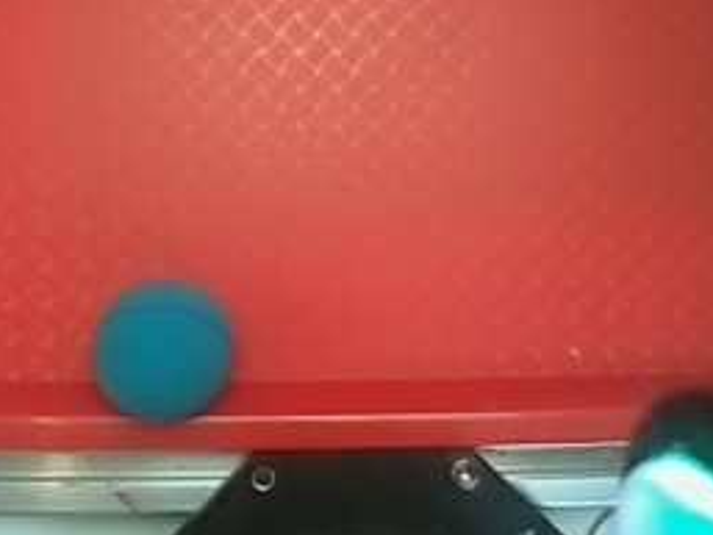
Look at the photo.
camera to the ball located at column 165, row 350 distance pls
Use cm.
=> 25.1
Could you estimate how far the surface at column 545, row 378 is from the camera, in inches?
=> 11.2
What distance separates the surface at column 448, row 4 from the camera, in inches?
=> 11.2
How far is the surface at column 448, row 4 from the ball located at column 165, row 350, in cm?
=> 13.7
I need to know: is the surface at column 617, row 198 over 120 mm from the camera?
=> yep
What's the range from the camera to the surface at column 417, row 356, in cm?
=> 28.3
